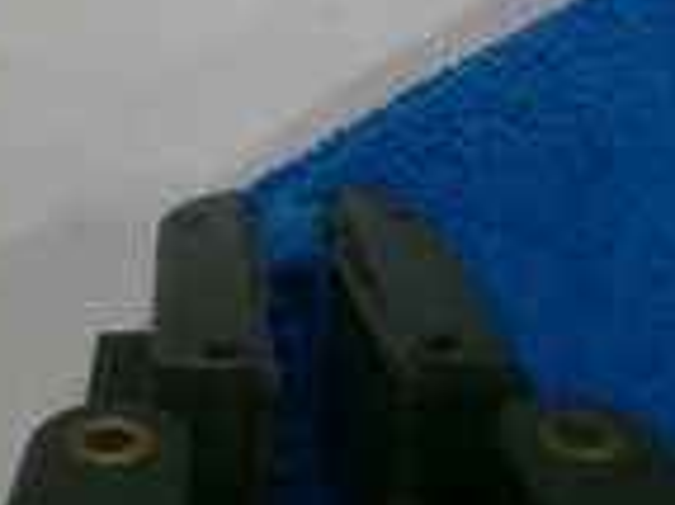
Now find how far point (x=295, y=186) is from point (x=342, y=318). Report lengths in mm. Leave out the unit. 22
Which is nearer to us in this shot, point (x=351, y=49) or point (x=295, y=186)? point (x=295, y=186)
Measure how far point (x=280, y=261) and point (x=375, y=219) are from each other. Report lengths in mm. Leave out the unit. 10
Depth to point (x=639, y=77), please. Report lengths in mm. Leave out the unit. 112
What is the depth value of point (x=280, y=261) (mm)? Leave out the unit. 91
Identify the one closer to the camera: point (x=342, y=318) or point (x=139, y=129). point (x=342, y=318)
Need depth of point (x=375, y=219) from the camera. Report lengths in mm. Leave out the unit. 87
